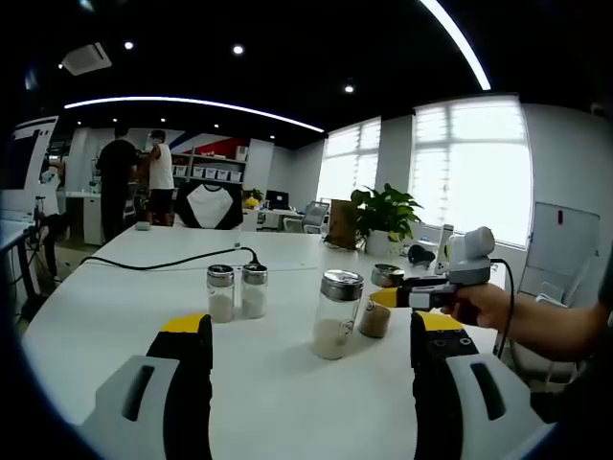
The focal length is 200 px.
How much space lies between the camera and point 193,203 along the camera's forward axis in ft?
3.585

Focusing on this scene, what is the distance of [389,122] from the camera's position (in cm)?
270.9

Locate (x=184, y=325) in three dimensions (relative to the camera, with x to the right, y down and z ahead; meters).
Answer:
(-0.070, 0.053, 0.083)

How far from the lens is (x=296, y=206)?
507.1 cm

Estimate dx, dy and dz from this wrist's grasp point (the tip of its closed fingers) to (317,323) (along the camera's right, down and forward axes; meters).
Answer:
(0.008, 0.073, 0.117)

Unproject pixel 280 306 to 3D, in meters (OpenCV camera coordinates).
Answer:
(-0.065, 0.153, 0.371)

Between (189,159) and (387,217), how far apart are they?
4.823 meters

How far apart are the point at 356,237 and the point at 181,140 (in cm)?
513.5

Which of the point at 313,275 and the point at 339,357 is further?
the point at 313,275

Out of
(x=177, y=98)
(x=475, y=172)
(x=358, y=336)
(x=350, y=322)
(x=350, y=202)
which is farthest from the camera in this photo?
(x=177, y=98)

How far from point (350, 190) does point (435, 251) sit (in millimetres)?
2657

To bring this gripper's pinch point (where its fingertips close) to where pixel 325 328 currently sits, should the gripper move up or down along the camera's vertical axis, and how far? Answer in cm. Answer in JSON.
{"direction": "down", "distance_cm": 7.6}

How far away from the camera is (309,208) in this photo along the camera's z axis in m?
3.011

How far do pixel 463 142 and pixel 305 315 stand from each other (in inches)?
103.40

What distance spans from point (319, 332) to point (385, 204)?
79.1cm

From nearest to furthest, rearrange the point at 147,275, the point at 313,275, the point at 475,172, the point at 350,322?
the point at 350,322 < the point at 147,275 < the point at 313,275 < the point at 475,172

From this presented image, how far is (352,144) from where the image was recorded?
355.0 centimetres

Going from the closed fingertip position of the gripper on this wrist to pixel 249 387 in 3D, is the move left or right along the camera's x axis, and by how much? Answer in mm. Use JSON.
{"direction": "left", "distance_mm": 68}

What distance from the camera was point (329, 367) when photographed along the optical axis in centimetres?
21.9

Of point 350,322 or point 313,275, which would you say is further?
point 313,275

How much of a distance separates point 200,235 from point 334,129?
382.8cm

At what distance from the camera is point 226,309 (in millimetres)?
278

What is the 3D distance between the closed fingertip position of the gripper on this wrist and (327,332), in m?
0.136

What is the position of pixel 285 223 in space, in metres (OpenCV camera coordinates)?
(-0.397, -0.064, 2.891)

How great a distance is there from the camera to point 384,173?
2814 millimetres

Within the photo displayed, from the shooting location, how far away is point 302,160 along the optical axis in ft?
16.497

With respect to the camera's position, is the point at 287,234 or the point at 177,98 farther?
the point at 177,98
